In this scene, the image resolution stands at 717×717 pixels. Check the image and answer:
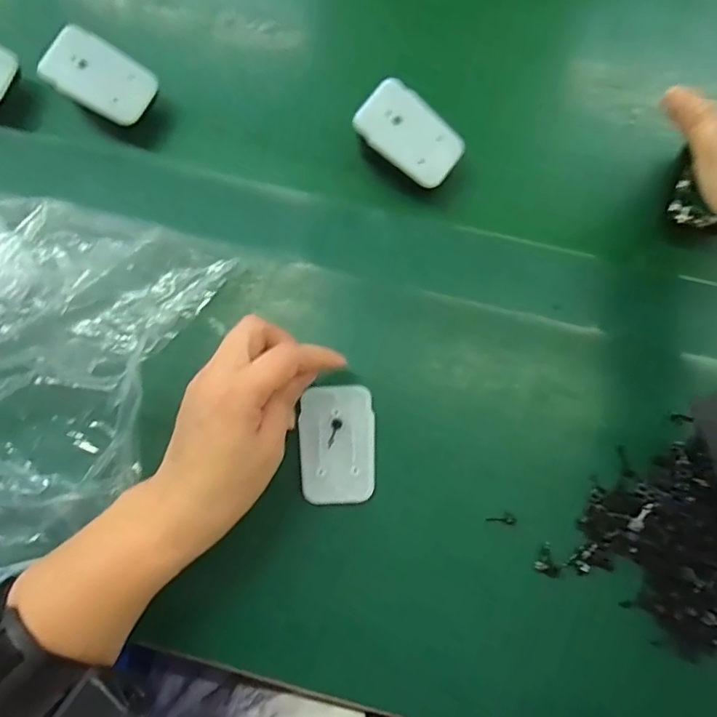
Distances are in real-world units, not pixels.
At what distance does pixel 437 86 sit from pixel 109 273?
0.523 m

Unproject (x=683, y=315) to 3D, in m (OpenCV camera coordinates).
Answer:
(0.219, -0.029, 0.351)

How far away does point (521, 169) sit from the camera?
73.9 centimetres

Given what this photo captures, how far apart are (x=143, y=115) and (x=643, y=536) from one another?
0.425m

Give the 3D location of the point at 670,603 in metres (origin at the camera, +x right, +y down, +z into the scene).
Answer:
(0.174, 0.137, 0.292)

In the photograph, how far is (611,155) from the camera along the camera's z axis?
0.706 meters

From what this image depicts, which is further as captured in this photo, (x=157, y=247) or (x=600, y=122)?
(x=600, y=122)

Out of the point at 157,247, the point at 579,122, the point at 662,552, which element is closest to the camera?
the point at 662,552

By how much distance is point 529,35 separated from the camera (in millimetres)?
650

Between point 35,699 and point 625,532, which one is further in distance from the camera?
point 625,532

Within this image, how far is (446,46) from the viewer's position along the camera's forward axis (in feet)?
2.130

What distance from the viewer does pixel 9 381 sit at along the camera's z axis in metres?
0.327

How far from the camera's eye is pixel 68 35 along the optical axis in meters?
0.339

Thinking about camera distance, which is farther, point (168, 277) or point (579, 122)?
point (579, 122)

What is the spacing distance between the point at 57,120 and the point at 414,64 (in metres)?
0.455

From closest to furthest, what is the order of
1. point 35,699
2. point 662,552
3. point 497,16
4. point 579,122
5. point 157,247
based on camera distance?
point 35,699 < point 662,552 < point 157,247 < point 497,16 < point 579,122

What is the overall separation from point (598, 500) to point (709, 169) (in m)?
0.196

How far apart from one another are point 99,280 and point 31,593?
18.9 cm

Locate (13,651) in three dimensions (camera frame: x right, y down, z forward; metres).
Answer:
(-0.153, 0.130, 0.232)

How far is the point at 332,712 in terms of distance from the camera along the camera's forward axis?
1.027ft

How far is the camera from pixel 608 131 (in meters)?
0.696

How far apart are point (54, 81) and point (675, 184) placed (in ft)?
1.335

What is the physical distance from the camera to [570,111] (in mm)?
694
